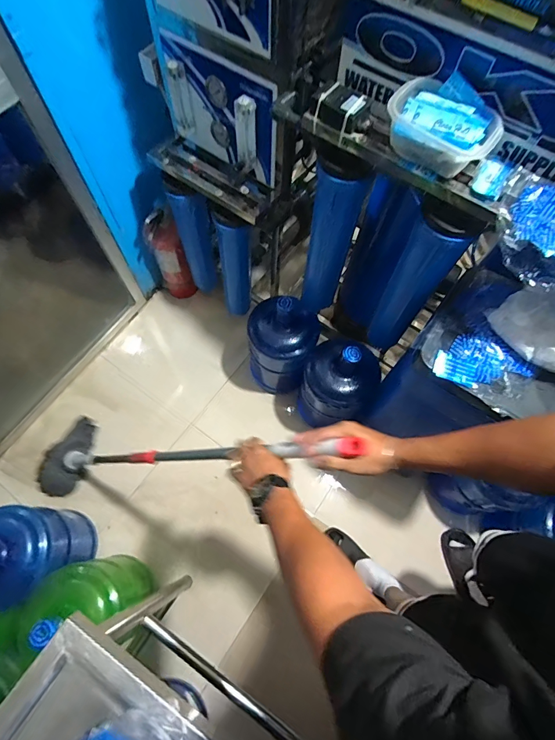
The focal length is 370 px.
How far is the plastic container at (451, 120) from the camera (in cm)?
63.5
